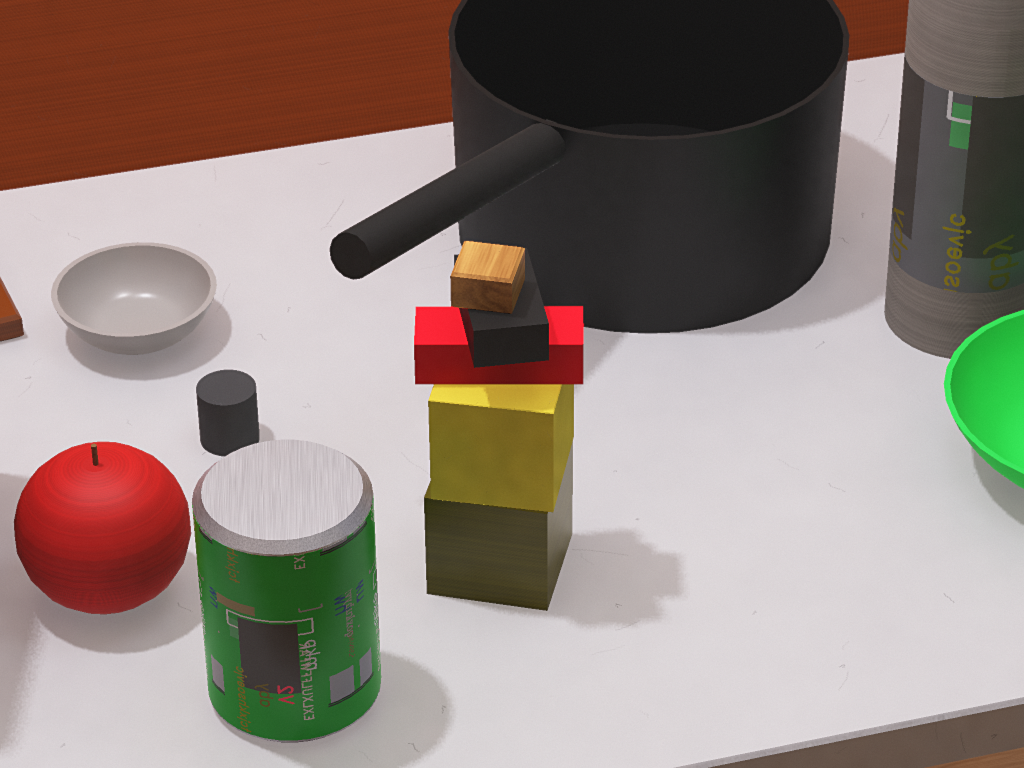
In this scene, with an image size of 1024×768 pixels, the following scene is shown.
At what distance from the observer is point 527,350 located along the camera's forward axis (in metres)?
1.29

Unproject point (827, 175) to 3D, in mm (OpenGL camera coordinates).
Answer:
(158, 104, -1549)

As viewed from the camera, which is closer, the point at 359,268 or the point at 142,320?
the point at 359,268

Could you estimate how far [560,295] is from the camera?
153.8cm

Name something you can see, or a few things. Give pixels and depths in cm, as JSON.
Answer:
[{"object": "cylinder", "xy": [227, 411], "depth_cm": 144.5}, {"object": "bowl", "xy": [134, 296], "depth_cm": 155.7}]

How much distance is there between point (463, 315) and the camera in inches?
51.83

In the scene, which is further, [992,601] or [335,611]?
[992,601]

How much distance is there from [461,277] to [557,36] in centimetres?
38.8

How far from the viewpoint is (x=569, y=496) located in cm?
139.1

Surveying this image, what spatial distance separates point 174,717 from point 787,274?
0.42 metres

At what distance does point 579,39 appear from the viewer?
1653mm

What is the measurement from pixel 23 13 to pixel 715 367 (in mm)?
532

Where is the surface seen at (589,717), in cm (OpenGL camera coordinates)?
(3.3, -14.1, -131.4)

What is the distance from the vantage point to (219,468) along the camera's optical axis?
1275 millimetres

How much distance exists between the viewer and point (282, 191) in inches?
64.73

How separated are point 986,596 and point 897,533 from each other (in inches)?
2.22

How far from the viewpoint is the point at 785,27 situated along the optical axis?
63.60 inches

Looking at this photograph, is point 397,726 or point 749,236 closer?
point 397,726
